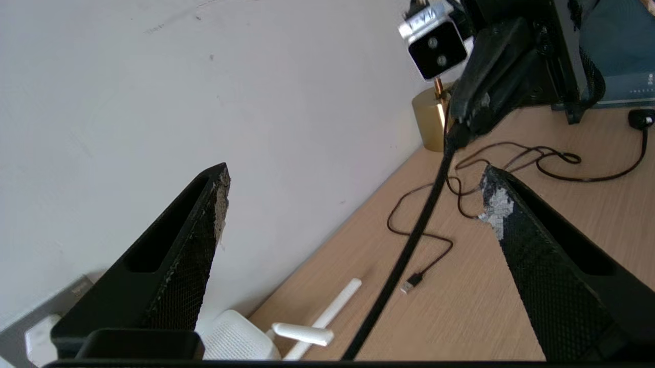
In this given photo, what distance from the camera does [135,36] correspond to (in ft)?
1.156

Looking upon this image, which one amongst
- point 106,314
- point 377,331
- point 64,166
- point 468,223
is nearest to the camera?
point 106,314

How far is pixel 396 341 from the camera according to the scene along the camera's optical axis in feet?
1.224

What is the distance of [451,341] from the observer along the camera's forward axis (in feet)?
1.137

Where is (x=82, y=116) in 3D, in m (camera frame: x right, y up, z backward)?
(-0.242, 0.071, -0.326)

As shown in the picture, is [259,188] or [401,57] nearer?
[259,188]

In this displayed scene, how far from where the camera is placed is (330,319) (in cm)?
42.4

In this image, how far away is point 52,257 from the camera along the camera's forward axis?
0.317 m

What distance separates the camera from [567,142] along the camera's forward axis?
1.750 ft

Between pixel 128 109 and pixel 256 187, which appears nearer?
pixel 128 109

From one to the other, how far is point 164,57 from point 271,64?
14.1cm

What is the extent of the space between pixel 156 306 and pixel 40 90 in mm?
350

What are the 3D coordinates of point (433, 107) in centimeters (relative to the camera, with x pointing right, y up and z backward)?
(20.3, 15.5, -63.7)

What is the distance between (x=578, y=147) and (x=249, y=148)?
1.634 feet

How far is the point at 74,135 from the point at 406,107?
0.543 meters

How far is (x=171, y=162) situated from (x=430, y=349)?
0.354 metres

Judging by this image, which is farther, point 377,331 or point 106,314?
point 377,331

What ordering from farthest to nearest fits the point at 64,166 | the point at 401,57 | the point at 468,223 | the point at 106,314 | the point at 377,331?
the point at 401,57 > the point at 468,223 > the point at 377,331 > the point at 64,166 > the point at 106,314

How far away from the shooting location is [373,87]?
60.2 centimetres

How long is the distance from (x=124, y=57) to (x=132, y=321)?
0.373m

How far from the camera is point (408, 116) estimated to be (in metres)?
0.675

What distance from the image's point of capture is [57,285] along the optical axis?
12.72 inches

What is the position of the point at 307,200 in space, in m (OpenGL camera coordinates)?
(-0.032, -0.020, -0.538)
